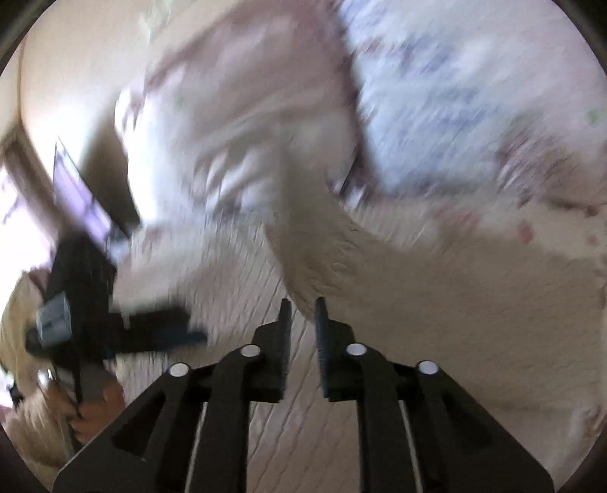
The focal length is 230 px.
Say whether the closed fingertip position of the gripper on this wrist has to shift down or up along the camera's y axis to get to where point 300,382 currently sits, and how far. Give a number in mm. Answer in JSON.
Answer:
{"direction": "down", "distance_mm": 65}

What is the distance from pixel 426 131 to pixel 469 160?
0.189 ft

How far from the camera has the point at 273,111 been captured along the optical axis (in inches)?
9.59

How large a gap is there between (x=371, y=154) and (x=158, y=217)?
17.25 inches

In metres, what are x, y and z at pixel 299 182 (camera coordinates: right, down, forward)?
(-0.004, -0.076, 0.273)

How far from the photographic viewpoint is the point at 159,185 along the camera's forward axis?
0.349 metres

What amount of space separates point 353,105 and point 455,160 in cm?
13.6

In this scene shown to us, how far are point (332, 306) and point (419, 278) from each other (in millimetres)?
79

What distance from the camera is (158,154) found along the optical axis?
302 millimetres

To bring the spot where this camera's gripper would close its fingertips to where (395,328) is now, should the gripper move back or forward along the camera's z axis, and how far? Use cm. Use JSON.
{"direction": "forward", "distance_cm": 2.9}

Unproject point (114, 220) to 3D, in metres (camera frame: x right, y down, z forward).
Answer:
(-0.773, -0.107, 0.721)

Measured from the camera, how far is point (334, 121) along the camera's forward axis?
250 millimetres

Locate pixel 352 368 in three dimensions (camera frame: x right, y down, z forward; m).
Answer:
(0.017, 0.042, 0.071)

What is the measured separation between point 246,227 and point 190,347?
181mm

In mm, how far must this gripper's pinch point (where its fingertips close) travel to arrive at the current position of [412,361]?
87

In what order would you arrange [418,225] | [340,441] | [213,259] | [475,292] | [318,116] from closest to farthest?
[340,441] → [475,292] → [418,225] → [318,116] → [213,259]

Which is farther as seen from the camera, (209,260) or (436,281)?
(209,260)

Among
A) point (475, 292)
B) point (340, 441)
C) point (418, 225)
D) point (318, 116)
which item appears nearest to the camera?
point (340, 441)

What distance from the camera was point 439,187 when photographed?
0.779ft

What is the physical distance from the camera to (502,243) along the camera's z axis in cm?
16.6

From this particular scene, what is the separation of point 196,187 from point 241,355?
1.036ft

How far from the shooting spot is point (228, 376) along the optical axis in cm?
6.4

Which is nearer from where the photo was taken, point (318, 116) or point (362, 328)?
point (362, 328)

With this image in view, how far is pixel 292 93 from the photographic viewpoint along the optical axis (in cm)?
23.1

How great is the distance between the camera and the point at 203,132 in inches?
10.34

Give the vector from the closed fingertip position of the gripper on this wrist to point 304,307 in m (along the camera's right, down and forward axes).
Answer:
(0.000, 0.017, 0.073)

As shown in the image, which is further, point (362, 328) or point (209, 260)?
point (209, 260)
